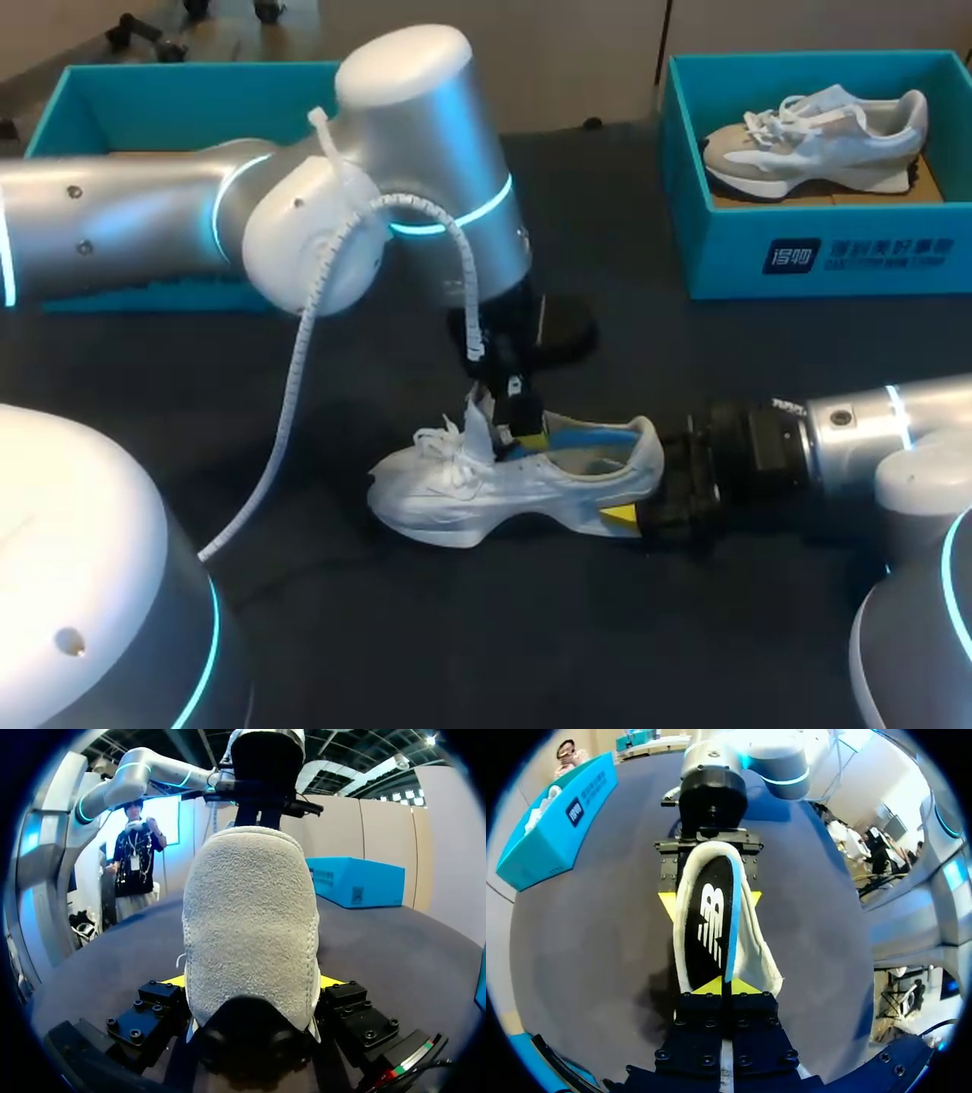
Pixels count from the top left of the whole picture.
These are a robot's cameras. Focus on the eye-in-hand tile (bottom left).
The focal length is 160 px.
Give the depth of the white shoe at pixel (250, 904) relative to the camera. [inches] Depth: 2.7 inches.
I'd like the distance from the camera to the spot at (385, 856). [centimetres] Maybe 141.8 centimetres.
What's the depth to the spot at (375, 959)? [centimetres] Roughly 16.5 centimetres.
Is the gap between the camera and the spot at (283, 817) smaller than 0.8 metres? no
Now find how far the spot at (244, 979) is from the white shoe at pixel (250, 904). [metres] Best guess: 0.032 metres.
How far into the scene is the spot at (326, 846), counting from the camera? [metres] Around 1.725 metres.
